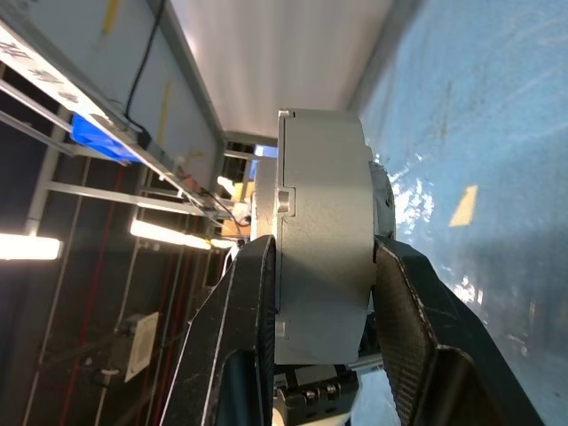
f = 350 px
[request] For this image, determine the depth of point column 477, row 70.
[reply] Around 10.4 in.
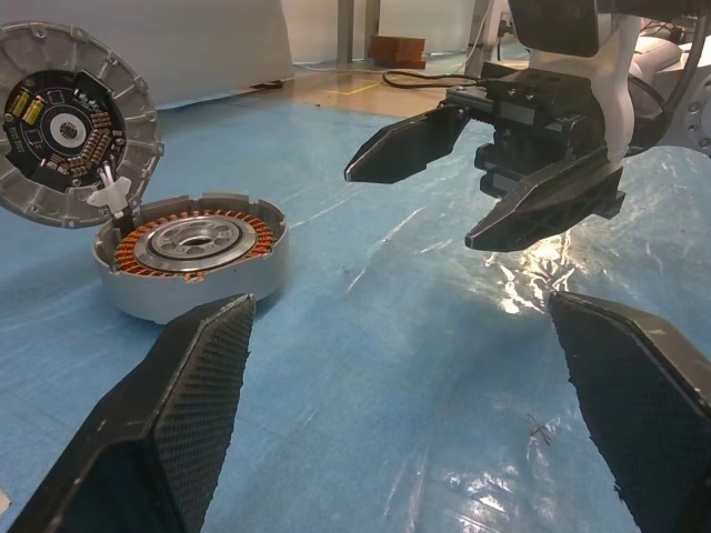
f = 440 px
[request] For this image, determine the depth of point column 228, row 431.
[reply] Around 3.4 in.
